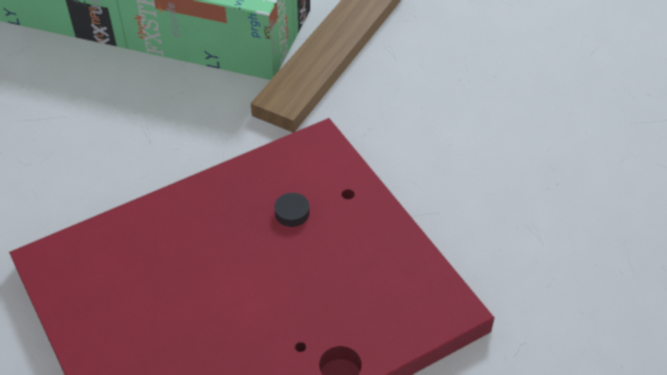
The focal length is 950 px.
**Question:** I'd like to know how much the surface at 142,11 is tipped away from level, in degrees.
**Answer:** 90 deg

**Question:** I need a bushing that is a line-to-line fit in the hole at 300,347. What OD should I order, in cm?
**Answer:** 0.6 cm

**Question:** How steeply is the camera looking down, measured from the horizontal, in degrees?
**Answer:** 49 deg

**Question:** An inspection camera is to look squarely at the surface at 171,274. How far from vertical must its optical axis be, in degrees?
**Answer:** 0 deg

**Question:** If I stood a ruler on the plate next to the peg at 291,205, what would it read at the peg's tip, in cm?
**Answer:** 0.6 cm

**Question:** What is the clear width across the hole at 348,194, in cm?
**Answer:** 0.7 cm

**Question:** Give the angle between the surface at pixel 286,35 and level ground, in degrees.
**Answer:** 90 deg

